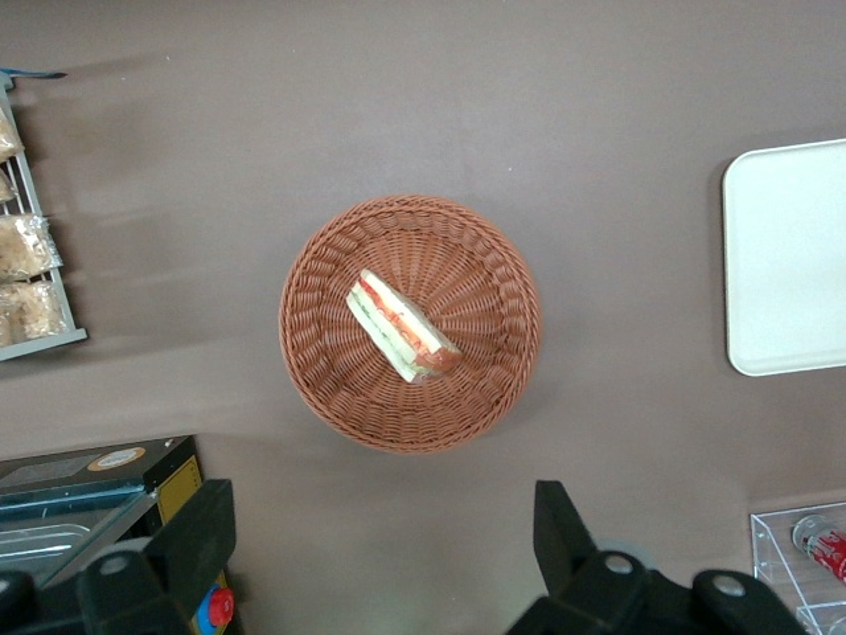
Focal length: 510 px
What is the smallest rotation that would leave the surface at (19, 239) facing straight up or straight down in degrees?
17°
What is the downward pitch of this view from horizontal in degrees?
81°
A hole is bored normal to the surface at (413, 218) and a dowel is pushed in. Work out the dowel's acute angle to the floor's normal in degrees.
62°
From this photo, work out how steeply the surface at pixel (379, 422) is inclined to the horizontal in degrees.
52°
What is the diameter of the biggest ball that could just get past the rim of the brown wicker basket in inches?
10.8 inches
